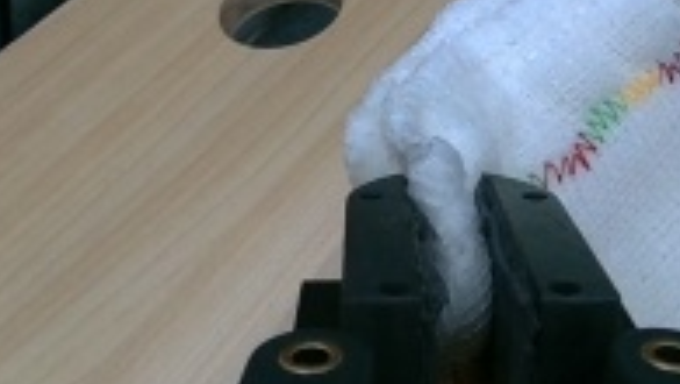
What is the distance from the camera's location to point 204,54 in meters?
0.300

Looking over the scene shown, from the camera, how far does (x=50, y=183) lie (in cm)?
26.8

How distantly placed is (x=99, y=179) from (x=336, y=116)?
0.275ft

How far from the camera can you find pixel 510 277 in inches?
3.28

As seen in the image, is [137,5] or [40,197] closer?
[40,197]

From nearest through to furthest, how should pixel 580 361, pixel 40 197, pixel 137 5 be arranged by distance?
pixel 580 361
pixel 40 197
pixel 137 5

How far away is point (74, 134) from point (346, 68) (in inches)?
3.97

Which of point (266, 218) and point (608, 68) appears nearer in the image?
point (608, 68)

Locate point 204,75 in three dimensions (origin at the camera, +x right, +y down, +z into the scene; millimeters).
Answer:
(-50, -43, 292)

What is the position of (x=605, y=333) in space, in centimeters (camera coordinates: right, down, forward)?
(2.7, 1.4, 7.4)

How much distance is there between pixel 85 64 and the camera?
30.6 centimetres

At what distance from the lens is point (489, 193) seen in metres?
0.097

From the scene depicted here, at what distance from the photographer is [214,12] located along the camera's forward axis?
1.037ft

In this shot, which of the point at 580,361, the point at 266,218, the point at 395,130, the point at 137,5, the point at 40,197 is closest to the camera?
the point at 580,361

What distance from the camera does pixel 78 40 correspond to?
0.317 meters

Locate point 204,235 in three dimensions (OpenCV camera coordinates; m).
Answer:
(-0.043, 0.014, 0.244)

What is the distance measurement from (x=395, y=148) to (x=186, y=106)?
192 mm

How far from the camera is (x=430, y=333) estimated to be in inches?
3.20

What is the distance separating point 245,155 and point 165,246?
0.139 ft

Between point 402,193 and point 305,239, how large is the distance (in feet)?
0.464

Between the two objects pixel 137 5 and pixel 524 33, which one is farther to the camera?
pixel 137 5

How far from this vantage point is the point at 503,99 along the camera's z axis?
10.7 cm
